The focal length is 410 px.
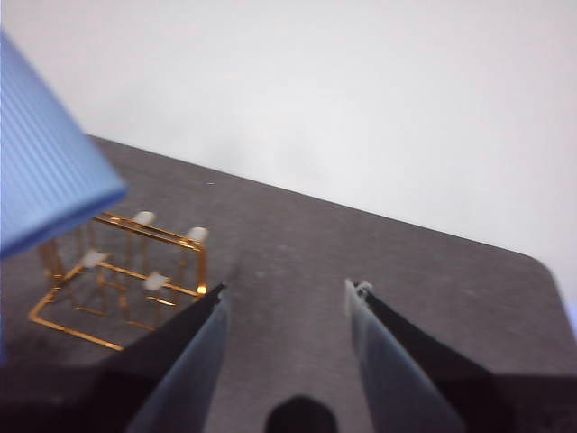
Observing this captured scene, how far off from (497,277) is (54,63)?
1013 millimetres

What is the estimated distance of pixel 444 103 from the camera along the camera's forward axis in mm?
742

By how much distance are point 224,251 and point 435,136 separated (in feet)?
1.48

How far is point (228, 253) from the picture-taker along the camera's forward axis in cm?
72.3

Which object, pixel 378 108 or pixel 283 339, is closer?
pixel 283 339

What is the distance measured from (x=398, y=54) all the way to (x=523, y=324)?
1.707ft

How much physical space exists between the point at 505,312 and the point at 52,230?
749 mm

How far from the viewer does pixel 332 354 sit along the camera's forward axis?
60.1 cm

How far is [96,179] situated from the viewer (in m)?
0.20

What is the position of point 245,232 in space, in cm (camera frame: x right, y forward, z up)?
(-9.6, 77.7, -3.3)

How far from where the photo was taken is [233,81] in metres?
0.80

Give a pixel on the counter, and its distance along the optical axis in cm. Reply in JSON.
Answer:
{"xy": [379, 262], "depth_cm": 78.0}

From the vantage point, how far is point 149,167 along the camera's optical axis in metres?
0.89

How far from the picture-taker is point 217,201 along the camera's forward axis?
2.737 ft

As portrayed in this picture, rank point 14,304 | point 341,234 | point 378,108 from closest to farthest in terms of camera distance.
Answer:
1. point 14,304
2. point 378,108
3. point 341,234

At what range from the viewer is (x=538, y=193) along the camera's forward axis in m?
0.81

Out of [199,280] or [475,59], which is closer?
[199,280]

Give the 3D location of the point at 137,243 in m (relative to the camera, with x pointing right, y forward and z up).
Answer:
(-0.274, 0.707, -0.049)
